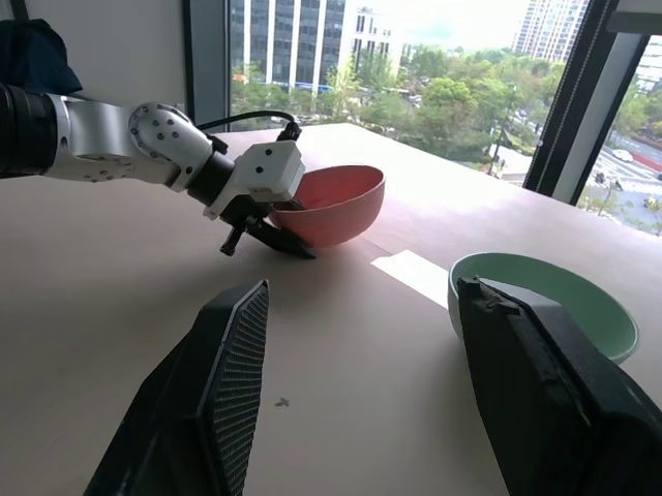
Prompt: Check whether the spot at column 612, row 117 lies at a greater depth than the spot at column 221, row 472. Answer yes or no.
Response: yes

Prompt: hey which is further back, the spot at column 217, row 196 or the spot at column 48, row 101
Response: the spot at column 217, row 196

Prompt: The spot at column 612, row 117 and the spot at column 48, row 101: distance? Round it.
Response: 39 inches

Prompt: How far does the spot at column 522, row 218 lie from the point of view of this shot? Round it.
Response: 23 inches

Prompt: Out of the spot at column 659, row 280 and the spot at column 217, row 146, which one is the farther away?
Response: the spot at column 659, row 280

Prompt: how far is the spot at column 659, row 280 from the spot at column 221, row 472 in real life
Round it.
Response: 23 inches

